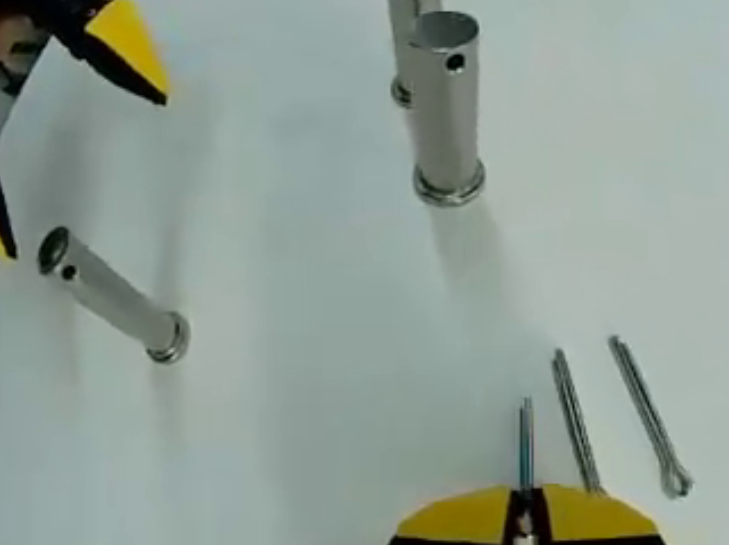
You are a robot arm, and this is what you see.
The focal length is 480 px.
Is the spot at pixel (x=151, y=171) more than 3.3in from where the picture was taken?
yep
Which one is less deep in the scene, the held cotter pin @ (x=525, y=443) or the spot at pixel (x=271, y=307)?
the held cotter pin @ (x=525, y=443)
How far does the camera sit from the spot at pixel (x=146, y=80) in inches?
6.0in
Seen from the camera, which is farther off, the spot at pixel (x=248, y=396) or the spot at pixel (x=189, y=219)?
the spot at pixel (x=189, y=219)
Depth estimate for the spot at pixel (x=375, y=489), please. I need it in inches.
4.9in
Estimate depth: the spot at pixel (x=341, y=437). I need it in inches.
5.3in
